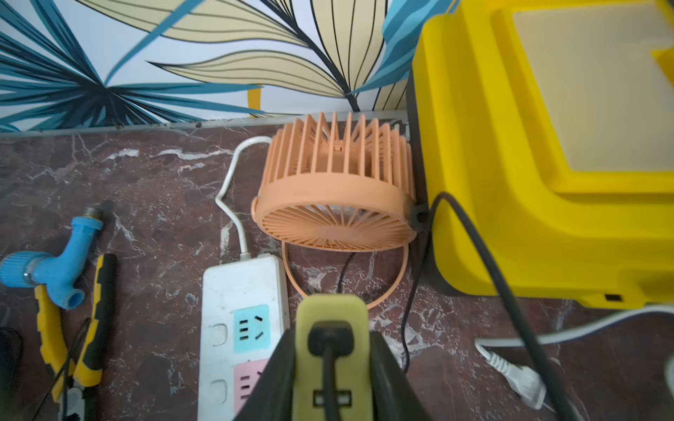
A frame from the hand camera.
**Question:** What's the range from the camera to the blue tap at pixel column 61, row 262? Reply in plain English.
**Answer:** The depth of the blue tap at pixel column 61, row 262 is 27 cm.

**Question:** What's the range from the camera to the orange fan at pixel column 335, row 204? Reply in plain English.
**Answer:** The depth of the orange fan at pixel column 335, row 204 is 14 cm.

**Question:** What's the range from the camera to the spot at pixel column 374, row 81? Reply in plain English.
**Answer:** The depth of the spot at pixel column 374, row 81 is 32 cm.

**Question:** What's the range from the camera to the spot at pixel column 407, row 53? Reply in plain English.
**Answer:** The depth of the spot at pixel column 407, row 53 is 29 cm.

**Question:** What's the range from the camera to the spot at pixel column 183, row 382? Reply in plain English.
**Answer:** The depth of the spot at pixel column 183, row 382 is 23 cm.

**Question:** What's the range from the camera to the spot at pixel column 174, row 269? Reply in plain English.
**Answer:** The depth of the spot at pixel column 174, row 269 is 28 cm.

